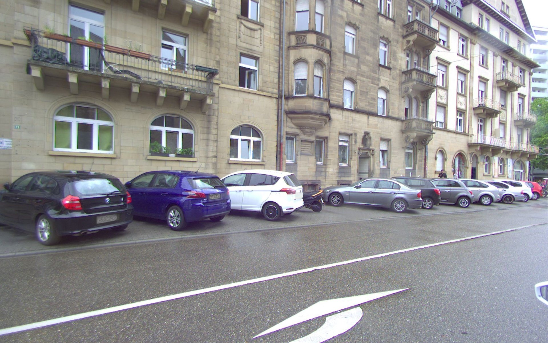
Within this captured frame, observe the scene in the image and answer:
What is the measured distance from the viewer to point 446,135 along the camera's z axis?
26.1 metres

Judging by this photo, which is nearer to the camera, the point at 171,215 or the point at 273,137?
the point at 171,215

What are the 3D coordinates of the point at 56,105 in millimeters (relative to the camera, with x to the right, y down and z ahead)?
(-8335, -2485, 10669)

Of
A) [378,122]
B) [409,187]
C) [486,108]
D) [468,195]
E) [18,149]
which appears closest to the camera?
[18,149]

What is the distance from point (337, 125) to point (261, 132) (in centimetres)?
581

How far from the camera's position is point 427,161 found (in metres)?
24.5

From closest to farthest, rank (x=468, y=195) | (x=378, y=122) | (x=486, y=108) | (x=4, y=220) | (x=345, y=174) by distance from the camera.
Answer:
(x=4, y=220), (x=468, y=195), (x=345, y=174), (x=378, y=122), (x=486, y=108)

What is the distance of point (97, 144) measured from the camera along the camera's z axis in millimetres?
11567

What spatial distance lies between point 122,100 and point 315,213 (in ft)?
29.6

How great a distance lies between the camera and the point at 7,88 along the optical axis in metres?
10.1

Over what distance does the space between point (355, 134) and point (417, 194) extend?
326 inches

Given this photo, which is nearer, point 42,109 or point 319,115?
point 42,109

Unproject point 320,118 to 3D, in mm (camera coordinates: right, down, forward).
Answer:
(2678, -3144, 16804)

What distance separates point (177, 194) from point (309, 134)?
11538mm

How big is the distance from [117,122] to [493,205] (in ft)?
66.6

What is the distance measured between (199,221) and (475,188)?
17096mm

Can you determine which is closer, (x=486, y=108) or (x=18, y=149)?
(x=18, y=149)

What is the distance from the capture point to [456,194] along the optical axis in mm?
15823

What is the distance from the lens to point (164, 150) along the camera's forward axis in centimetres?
1261

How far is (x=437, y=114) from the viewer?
25.7m

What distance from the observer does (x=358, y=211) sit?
37.7ft

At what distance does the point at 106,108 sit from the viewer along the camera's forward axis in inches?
446

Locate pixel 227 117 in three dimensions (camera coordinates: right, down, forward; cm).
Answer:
(-253, -280, 1451)
